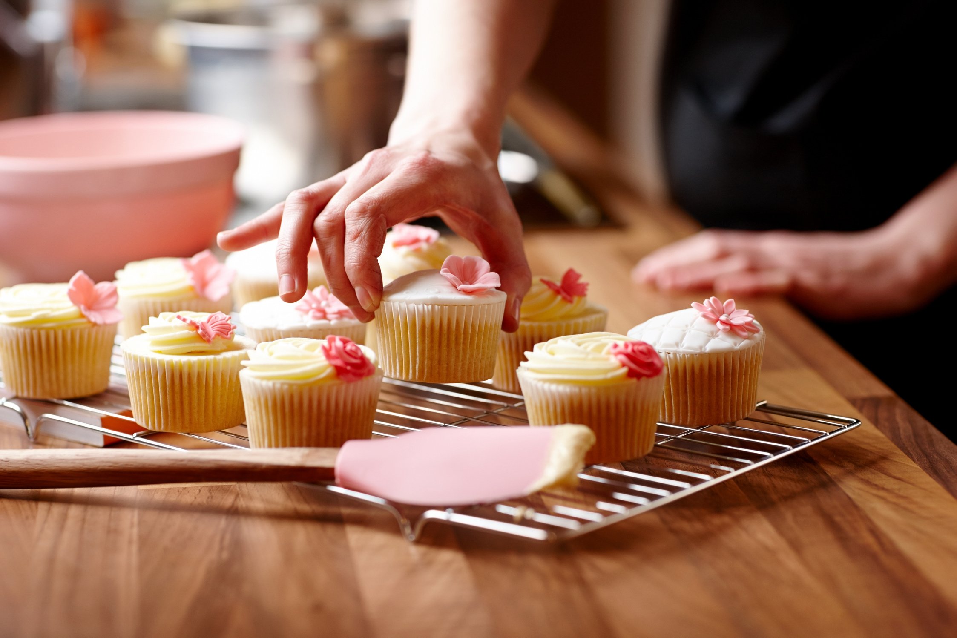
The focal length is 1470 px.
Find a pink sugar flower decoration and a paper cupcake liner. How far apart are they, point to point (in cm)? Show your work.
Pink sugar flower decoration: at (727, 317), depth: about 75.9 cm
Paper cupcake liner: at (600, 413), depth: about 69.4 cm
Gap across the image: about 8.5 cm
Depth gap = 75.9 - 69.4 = 6.5 cm
Distance = sqrt(gap across the image^2 + depth gap^2) = sqrt(8.5^2 + 6.5^2) = 10.7 cm
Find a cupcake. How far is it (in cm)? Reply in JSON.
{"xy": [596, 391], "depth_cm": 69.9}
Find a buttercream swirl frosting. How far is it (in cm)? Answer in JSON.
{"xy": [296, 360], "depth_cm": 71.5}
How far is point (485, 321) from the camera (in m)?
0.779
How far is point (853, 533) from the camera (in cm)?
65.4
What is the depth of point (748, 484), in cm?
69.8
